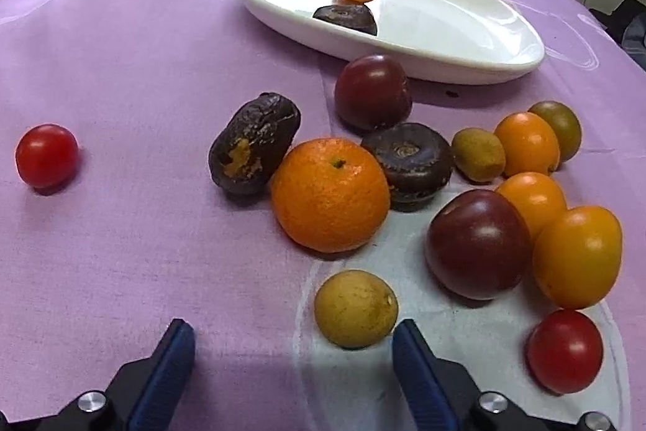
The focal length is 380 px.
### Which direction, right or left, should a viewer glance to move from the dark brown round fruit @ (479,247) over to the yellow-green fruit @ (354,304) in this picture? Format: JSON
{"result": "left"}

### Viewing this image upside down (turned, not mirrored), which side of the yellow-green fruit @ (354,304) is the dark brown round fruit @ (479,247) on, left or right? Format: JSON
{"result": "left"}

